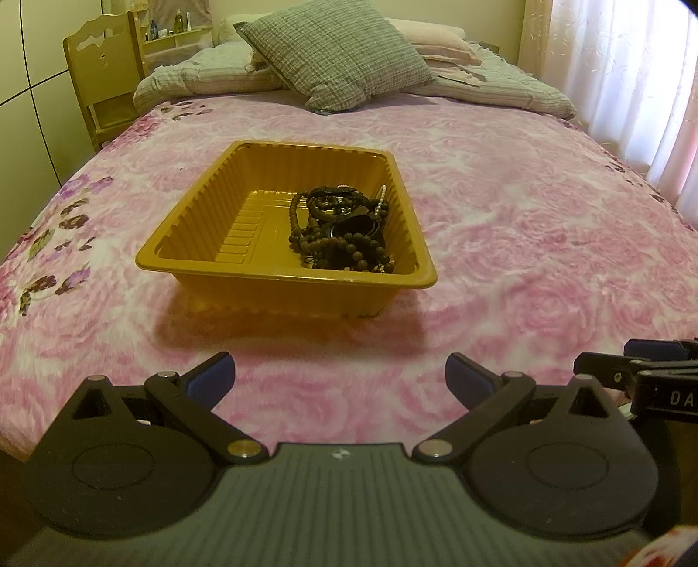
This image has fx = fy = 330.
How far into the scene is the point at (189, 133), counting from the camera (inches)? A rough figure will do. 24 in.
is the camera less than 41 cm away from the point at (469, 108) No.
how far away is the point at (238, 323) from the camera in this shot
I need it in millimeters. 247 mm.
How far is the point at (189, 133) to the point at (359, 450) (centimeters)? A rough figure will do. 73 cm.
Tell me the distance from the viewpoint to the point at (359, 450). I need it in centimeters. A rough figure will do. 6 cm.
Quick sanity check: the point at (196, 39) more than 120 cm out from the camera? Yes.
